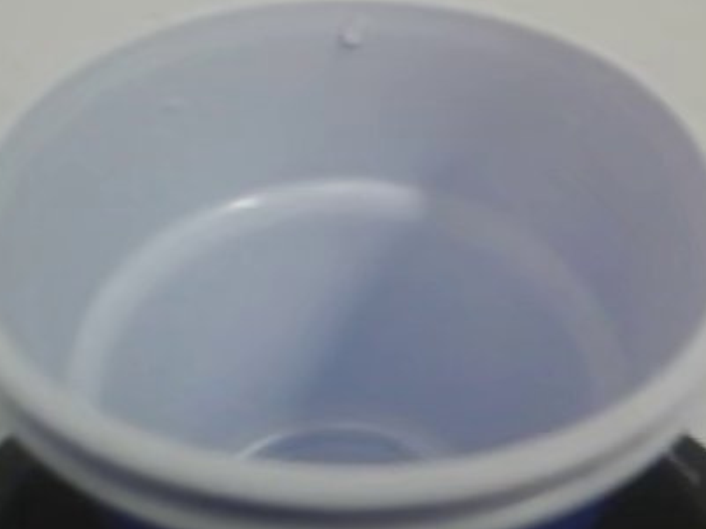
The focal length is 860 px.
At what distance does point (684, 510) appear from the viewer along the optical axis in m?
0.09

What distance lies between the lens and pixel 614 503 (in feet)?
0.33

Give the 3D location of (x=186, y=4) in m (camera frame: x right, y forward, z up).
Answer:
(-0.057, 0.291, 0.090)

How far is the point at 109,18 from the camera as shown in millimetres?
281

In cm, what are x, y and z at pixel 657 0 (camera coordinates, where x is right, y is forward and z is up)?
(11.1, 31.4, 9.6)

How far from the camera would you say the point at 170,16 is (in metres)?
0.28

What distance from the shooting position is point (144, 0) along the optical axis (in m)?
0.29

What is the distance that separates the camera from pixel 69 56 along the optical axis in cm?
26.1

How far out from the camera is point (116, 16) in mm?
282

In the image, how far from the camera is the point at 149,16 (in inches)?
11.15

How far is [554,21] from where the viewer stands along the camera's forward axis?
0.30 meters
